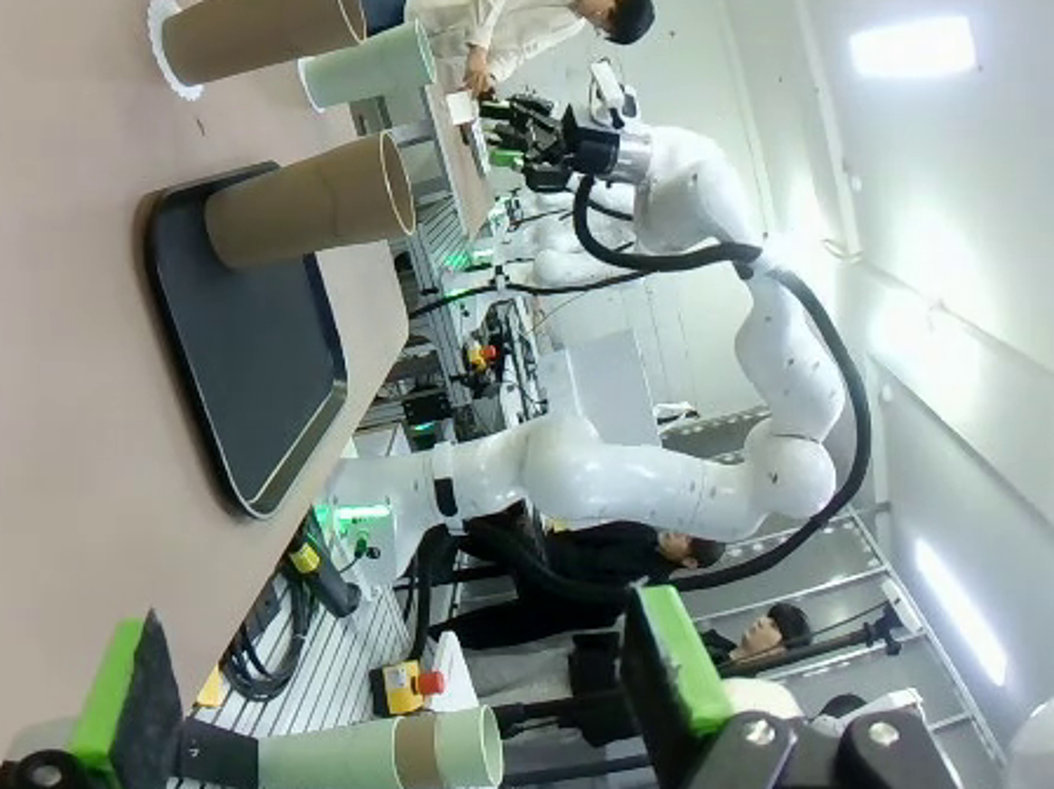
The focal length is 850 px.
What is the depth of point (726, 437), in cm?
566.1
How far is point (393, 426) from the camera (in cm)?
267.1
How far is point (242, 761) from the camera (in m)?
0.75
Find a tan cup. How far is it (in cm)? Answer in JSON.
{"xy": [346, 196], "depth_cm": 63.6}
